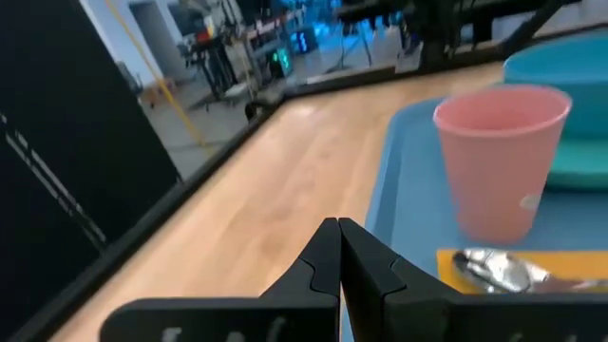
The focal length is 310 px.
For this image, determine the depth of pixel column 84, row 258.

1.85 m.

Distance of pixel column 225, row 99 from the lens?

4.38 m.

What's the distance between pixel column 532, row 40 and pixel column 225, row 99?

4.19 m.

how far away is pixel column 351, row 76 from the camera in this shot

0.75 m.

